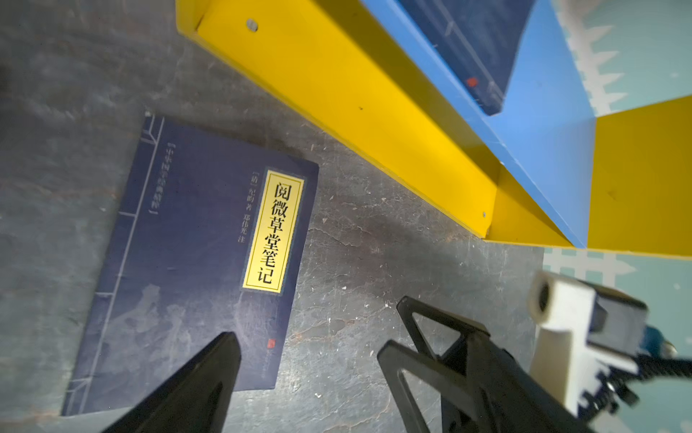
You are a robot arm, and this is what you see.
Query: If the gripper moves right in the camera's view, relative to the navy floor book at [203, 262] is it heading away from it or toward it?
Result: away from it
Query: Which way, left or right, should a helper shove the navy floor book, as seen by the camera, so the gap between it and the gripper shrinks?
Result: right
